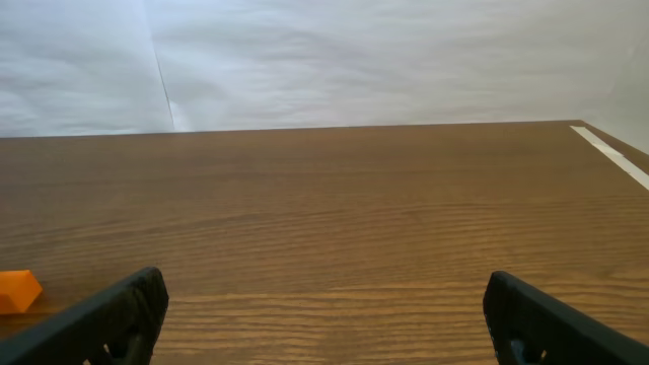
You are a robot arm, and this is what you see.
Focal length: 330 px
How far are you from the orange cube at 18,289? Measure from the fingertips. I need it in centimetres. Roughly is fine. Write numbers in words.

thirty-three centimetres

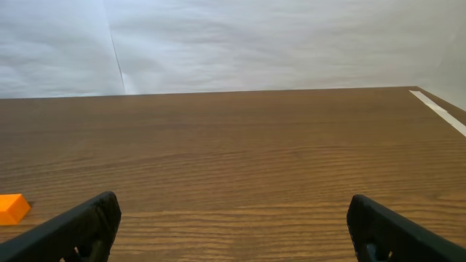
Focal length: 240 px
How far are you from the orange cube at 13,207? Measure from the fingertips. I need it in centimetres. Roughly is fine. Write numbers in words.

thirty-three centimetres

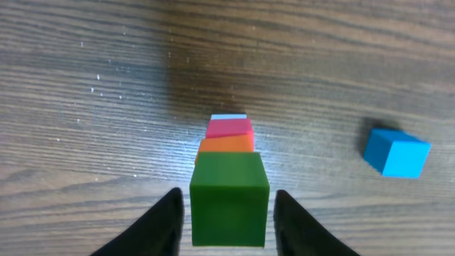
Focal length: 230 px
How far are you from the loose blue cube at 397,152? Measure from the fingertips. I need it in centimetres. Roughly is fine. Write numbers in words.

thirteen centimetres

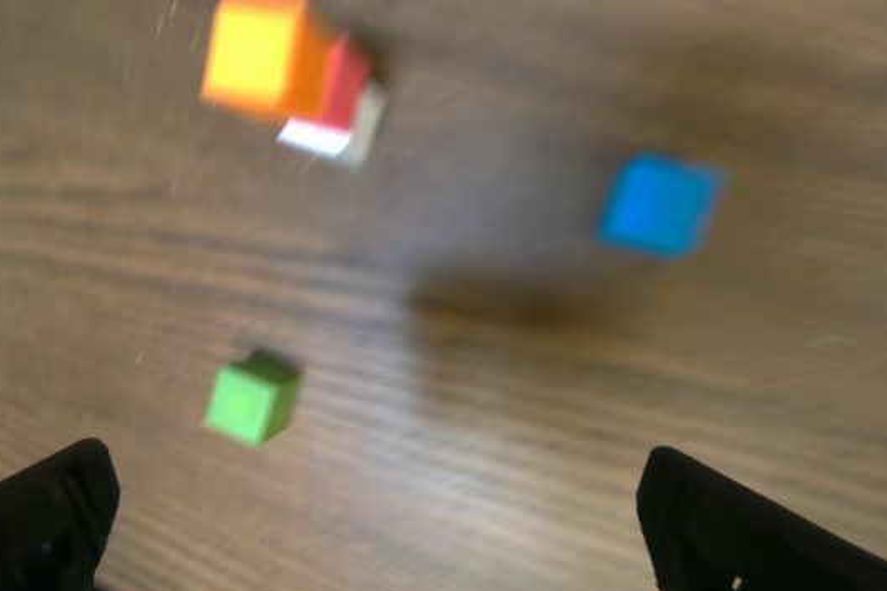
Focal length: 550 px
How far are you from the green cube at 253,401? Measure from the fingertips. I need it in centimetres. Roughly is fine. Write numbers in words.

fifteen centimetres

